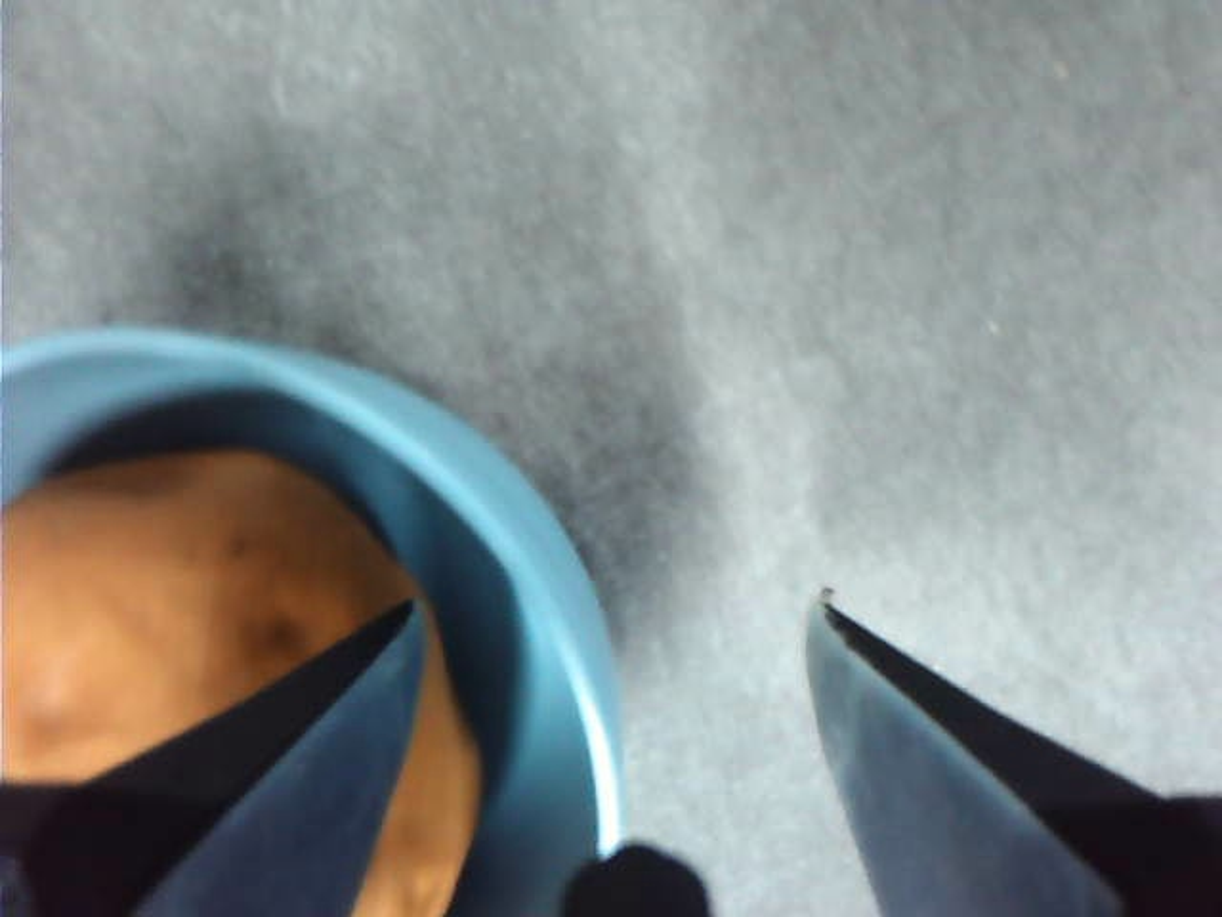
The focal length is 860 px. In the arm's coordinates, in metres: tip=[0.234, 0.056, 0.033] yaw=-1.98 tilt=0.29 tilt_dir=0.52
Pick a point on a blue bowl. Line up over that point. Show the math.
Blue bowl: at (121, 392)
Spot straight below the gripper: (625, 621)
Offset right in the picture ~ -0.068 m
Offset up in the picture ~ 0.035 m
Picture right, in the arm's axes = (cos(yaw), sin(yaw)) = (cos(-1.98), sin(-1.98)) = (-0.398, -0.917)
Picture up, in the arm's axes = (-sin(yaw), cos(yaw)) = (0.917, -0.398)
Move = offset right * picture right + offset up * picture up = -0.068 * (-0.398, -0.917) + 0.035 * (0.917, -0.398) = (0.059, 0.048) m
Goal = tip + move = (0.234, 0.056) + (0.059, 0.048) = (0.293, 0.104) m
Length of the move = sqrt(0.059**2 + 0.048**2) = 0.076 m
Already lined up (within 0.02 m)? 0.076 >= 0.02, so no
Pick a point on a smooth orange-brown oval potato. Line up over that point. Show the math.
Smooth orange-brown oval potato: at (172, 581)
Spot straight below the gripper: (625, 621)
Offset right in the picture ~ -0.053 m
Offset up in the picture ~ 0.012 m
Picture right, in the arm's axes = (cos(yaw), sin(yaw)) = (cos(-1.98), sin(-1.98)) = (-0.398, -0.917)
Picture up, in the arm's axes = (-sin(yaw), cos(yaw)) = (0.917, -0.398)
Move = offset right * picture right + offset up * picture up = -0.053 * (-0.398, -0.917) + 0.012 * (0.917, -0.398) = (0.032, 0.044) m
Goal = tip + move = (0.234, 0.056) + (0.032, 0.044) = (0.266, 0.100) m
Length of the move = sqrt(0.032**2 + 0.044**2) = 0.054 m
Already lined up (within 0.02 m)? 0.054 >= 0.02, so no
